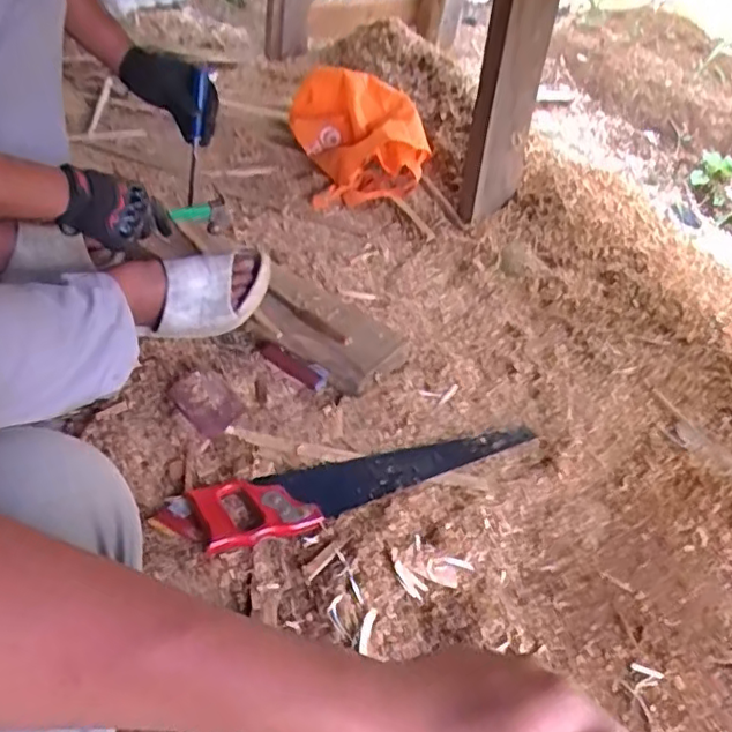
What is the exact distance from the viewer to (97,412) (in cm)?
90.9

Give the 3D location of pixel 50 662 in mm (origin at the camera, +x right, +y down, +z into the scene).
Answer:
(-119, 112, 261)

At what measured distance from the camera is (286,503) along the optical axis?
81.5 centimetres

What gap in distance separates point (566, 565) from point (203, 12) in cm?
167.2

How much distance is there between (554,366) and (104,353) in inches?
25.37

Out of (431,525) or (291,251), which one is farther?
(291,251)

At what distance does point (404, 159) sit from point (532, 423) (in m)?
0.639

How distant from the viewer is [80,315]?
2.711ft

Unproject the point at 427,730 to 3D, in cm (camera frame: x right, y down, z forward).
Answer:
(2.4, 14.3, 27.1)

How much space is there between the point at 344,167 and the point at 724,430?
809 millimetres

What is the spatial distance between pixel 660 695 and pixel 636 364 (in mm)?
487

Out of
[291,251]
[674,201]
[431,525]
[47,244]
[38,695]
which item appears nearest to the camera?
[38,695]

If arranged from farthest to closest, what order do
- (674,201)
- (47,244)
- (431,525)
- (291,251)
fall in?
(674,201) → (291,251) → (47,244) → (431,525)

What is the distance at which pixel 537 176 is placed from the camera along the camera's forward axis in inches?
52.90

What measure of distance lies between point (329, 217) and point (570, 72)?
1.780 metres

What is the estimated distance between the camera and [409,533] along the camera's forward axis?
0.800 m

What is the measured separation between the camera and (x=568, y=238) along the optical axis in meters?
1.236

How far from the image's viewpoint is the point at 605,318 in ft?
3.681

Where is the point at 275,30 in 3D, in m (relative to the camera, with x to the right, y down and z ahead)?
(-0.204, -0.756, 1.562)

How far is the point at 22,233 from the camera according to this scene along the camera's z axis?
103.6 cm

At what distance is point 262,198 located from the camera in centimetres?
132.7

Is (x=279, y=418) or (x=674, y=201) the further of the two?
(x=674, y=201)

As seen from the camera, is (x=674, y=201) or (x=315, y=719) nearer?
(x=315, y=719)
